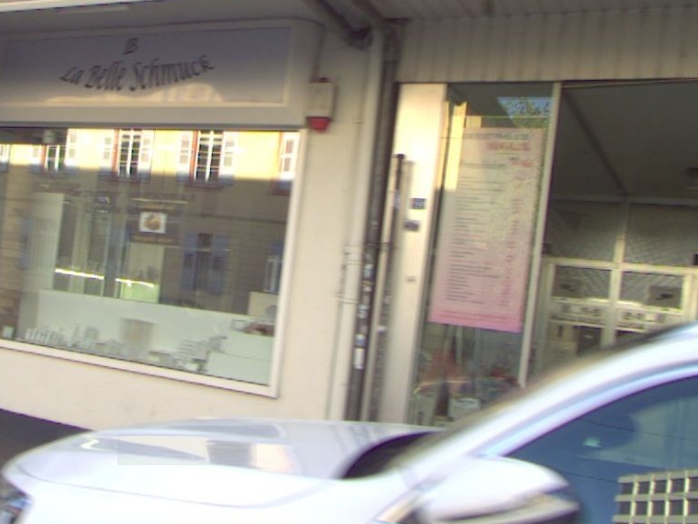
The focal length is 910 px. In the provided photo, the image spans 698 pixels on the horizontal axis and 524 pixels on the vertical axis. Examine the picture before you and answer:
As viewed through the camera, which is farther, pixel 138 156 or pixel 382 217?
pixel 138 156

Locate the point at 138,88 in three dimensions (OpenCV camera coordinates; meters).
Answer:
(-1.62, -1.29, 6.86)

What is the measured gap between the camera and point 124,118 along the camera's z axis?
699 cm

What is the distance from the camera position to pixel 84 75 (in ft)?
23.4

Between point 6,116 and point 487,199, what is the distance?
13.3ft

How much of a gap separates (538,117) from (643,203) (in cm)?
364

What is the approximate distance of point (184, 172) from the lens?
10094 millimetres

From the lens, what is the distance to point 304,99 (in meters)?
6.51

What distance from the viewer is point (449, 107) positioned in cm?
634

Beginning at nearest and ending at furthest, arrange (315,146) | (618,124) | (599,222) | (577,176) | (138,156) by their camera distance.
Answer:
1. (315,146)
2. (618,124)
3. (138,156)
4. (577,176)
5. (599,222)

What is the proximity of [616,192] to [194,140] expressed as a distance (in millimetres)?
5000

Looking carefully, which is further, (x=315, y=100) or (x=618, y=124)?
(x=618, y=124)

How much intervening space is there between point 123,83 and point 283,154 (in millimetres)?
1372

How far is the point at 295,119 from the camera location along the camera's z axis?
6.53 metres

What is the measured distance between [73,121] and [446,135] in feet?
9.83

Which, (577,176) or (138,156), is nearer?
(138,156)

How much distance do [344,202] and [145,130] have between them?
1.77 meters

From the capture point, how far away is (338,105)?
6.52 meters

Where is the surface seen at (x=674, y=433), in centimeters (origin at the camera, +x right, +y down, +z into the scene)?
(66, 35, 205)

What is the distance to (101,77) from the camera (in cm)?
706

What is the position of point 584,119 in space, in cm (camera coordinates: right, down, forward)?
(160, -96, 693)

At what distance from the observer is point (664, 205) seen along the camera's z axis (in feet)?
33.1

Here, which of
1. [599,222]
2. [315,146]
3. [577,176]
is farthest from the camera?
[599,222]
